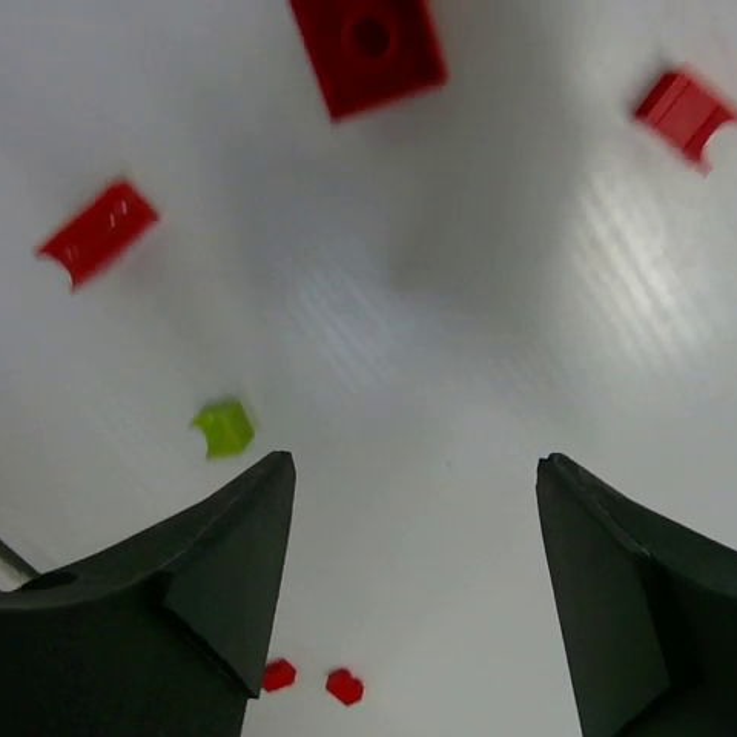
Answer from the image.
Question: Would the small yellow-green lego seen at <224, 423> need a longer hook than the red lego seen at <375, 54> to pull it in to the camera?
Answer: yes

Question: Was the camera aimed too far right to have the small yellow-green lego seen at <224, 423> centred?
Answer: yes

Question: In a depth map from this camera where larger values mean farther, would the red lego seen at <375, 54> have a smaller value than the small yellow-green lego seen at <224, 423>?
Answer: yes

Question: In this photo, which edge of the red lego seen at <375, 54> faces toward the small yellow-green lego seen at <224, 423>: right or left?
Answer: left

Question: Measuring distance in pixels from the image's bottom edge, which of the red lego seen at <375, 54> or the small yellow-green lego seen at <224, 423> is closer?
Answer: the small yellow-green lego

